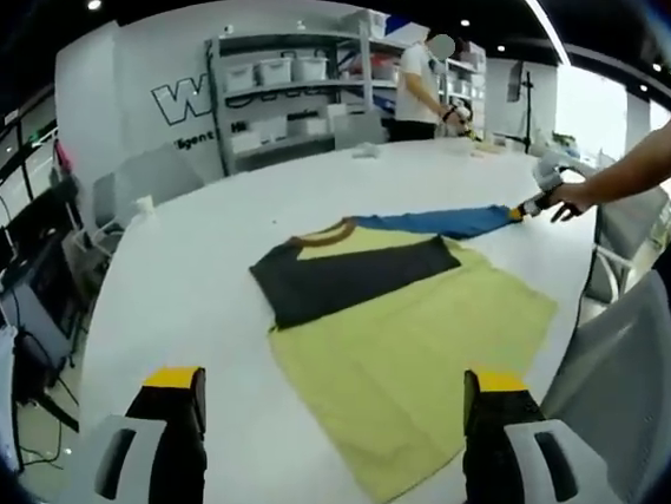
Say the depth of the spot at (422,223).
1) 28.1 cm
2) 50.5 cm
2
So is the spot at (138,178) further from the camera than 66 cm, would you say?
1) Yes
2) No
1
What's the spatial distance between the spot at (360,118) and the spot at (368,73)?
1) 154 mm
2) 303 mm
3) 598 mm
3
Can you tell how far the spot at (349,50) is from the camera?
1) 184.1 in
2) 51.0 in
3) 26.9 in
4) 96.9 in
4
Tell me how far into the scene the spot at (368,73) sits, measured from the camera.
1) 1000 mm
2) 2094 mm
2
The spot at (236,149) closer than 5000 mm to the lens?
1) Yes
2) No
1
